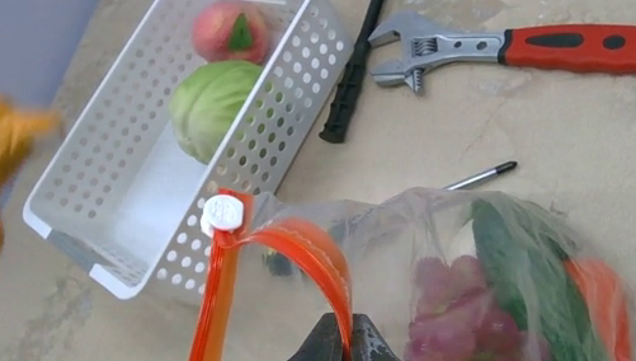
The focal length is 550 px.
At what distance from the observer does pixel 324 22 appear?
46.1cm

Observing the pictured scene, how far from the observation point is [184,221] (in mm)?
410

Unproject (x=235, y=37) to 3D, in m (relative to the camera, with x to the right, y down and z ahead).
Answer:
(-0.073, -0.128, 0.502)

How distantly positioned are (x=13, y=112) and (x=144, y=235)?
368 mm

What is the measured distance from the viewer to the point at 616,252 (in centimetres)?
31.9

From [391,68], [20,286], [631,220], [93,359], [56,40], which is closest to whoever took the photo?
[631,220]

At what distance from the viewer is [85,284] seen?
57.3cm

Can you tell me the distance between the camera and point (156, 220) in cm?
55.4

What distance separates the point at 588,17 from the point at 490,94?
0.297 feet

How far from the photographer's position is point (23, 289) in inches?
24.80

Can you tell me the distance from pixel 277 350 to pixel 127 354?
164mm

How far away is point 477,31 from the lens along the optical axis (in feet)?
1.458

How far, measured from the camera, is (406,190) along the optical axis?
1.353ft

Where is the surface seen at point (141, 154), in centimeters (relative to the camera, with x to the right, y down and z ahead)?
(-18.6, -2.7, 59.8)

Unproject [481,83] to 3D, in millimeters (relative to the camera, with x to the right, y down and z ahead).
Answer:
(127, -75, 420)

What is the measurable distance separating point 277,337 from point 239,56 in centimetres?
25.0

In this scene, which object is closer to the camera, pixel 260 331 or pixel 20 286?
pixel 260 331

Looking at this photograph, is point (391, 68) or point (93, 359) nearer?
point (391, 68)

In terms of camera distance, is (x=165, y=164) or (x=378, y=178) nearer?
(x=378, y=178)

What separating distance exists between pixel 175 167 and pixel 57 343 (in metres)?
0.209

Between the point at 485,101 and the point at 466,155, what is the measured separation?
47 mm

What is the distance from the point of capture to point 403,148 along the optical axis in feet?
1.423

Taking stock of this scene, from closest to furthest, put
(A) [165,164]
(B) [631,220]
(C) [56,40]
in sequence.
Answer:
1. (B) [631,220]
2. (A) [165,164]
3. (C) [56,40]
